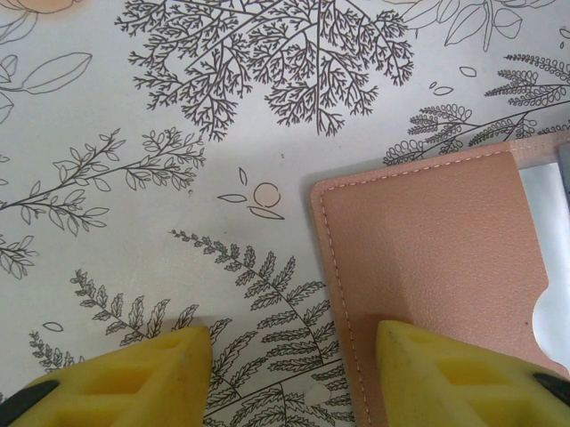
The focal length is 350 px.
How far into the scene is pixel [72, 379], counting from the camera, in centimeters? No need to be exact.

I'd say 7 cm.

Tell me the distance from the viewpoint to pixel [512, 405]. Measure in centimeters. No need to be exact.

It's roughly 6 cm from the lens.

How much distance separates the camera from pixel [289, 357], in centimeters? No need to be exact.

Looks like 10 cm.

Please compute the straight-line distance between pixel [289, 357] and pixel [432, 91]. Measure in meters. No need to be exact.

Looks like 0.09 m.

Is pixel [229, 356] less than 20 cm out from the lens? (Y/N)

Y

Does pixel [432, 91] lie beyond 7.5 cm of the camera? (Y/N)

Y

